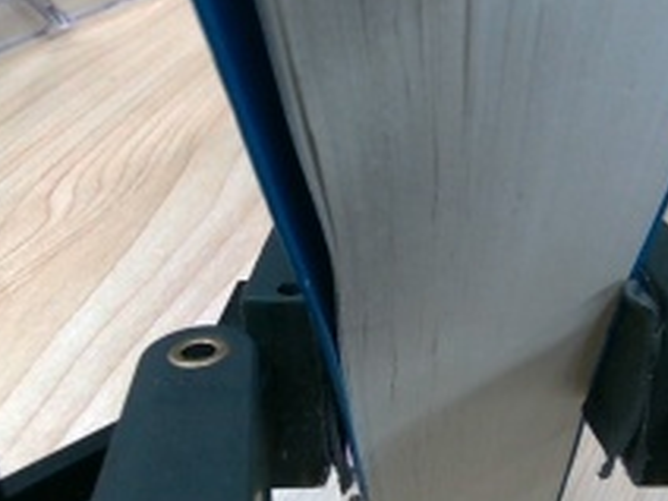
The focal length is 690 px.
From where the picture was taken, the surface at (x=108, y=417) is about 6.7 inches away.
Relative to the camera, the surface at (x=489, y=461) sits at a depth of 3.7 inches.
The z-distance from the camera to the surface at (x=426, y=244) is 2.7 inches.
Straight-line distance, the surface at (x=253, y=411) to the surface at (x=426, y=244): 0.9 inches.
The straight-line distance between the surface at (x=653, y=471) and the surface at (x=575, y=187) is 1.6 inches.
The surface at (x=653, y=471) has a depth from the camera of 3.2 inches.
